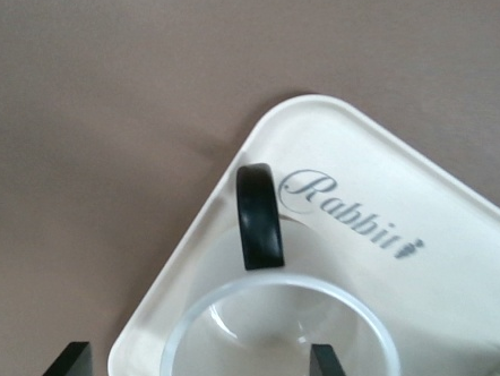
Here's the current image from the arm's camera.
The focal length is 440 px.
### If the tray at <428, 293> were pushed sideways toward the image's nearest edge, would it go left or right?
right

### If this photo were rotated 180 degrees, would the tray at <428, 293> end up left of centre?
yes

